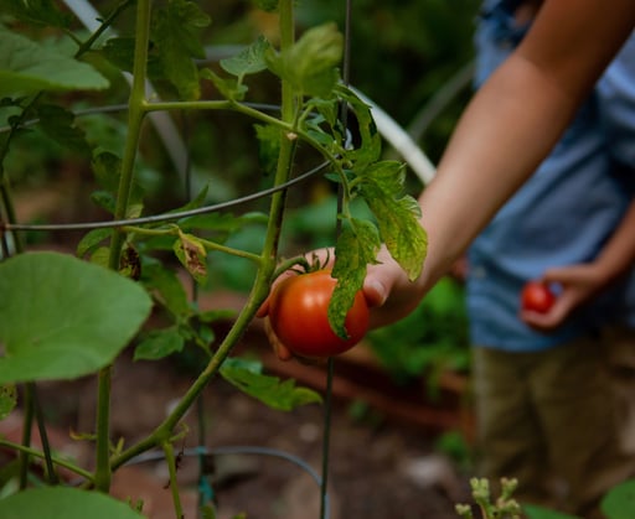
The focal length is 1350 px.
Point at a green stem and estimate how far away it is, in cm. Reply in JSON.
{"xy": [197, 239], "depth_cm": 92.0}
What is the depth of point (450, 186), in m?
1.25
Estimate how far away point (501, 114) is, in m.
1.30
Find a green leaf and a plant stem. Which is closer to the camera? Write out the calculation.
Green leaf: pixel (396, 214), depth ≈ 92.3 cm
Plant stem: pixel (26, 436), depth ≈ 114.7 cm
Compare the depths: 92.3 < 114.7
Answer: green leaf
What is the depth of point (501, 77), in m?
1.34
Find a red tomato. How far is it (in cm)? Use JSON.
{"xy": [313, 316], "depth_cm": 99.1}
